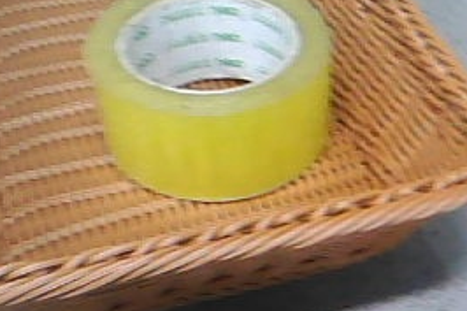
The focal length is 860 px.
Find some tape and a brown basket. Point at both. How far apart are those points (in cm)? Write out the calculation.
Tape: at (197, 143), depth ≈ 36.5 cm
Brown basket: at (6, 220), depth ≈ 39.2 cm
Gap in the image plane ≈ 9.6 cm
Depth gap = 39.2 − 36.5 = 2.7 cm
Distance = √(gap in the image plane² + depth gap²) = √(9.6² + 2.7²) = 10.0 cm
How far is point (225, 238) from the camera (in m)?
0.31
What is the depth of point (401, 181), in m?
0.39
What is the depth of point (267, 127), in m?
0.37
